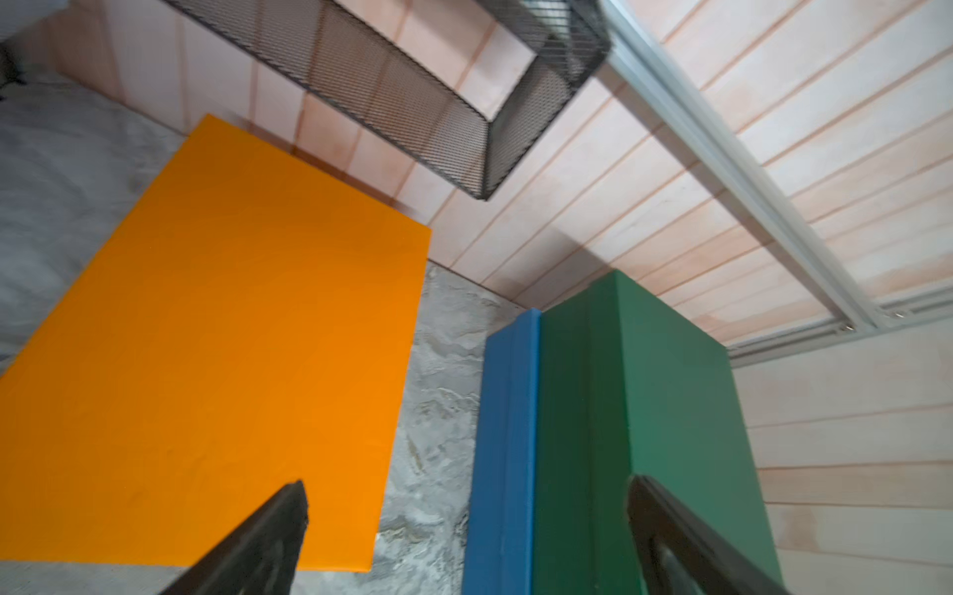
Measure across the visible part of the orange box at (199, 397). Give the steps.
True span: about 33.9 cm
Edge pixels: (170, 564), (245, 133)
Span in the image = sqrt((245 - 170)^2 + (564 - 133)^2) = 437 px
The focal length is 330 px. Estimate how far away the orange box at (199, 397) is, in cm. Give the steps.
Depth = focal length * true span / span in the image = 330 * 33.9 / 437 = 25.6 cm
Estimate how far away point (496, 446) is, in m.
0.432
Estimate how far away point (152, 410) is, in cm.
22.5
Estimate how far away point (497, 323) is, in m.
0.588
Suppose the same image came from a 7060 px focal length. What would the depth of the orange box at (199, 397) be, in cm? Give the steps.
Depth = focal length * true span / span in the image = 7060 * 33.9 / 437 = 547.7 cm
